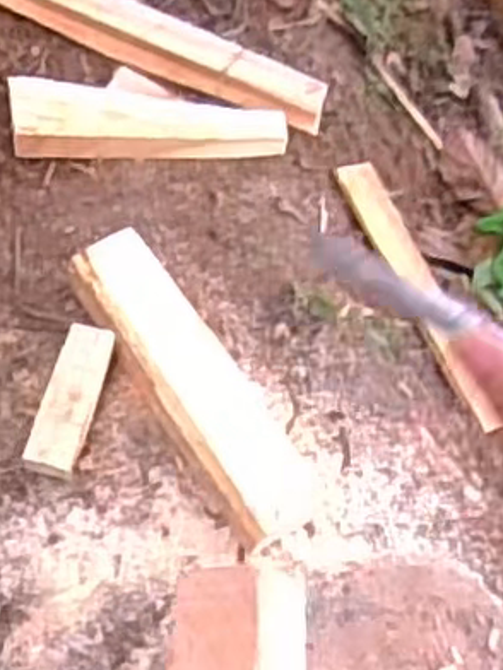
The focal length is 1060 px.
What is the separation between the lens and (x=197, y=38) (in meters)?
1.03

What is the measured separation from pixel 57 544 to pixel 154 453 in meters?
0.10

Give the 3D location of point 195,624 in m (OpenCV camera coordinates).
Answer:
(-0.016, 0.084, 0.300)

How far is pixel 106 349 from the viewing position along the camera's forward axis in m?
0.81

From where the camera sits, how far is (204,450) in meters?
0.77

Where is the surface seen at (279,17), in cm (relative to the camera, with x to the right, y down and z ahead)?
(2.6, -31.3, 110.0)

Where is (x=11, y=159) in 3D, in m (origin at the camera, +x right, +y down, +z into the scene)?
(-0.213, -0.153, 0.944)

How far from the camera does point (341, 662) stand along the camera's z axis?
58.6 cm

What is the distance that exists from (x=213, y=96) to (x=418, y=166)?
276 millimetres

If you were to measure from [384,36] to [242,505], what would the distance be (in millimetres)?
657

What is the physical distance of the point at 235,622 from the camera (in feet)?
0.96

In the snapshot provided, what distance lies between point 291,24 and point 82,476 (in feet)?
1.78

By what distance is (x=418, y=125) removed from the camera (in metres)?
1.22

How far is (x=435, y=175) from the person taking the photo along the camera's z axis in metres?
1.20

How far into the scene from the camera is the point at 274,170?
1.02 m

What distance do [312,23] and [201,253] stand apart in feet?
1.14

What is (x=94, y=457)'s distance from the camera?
795 mm
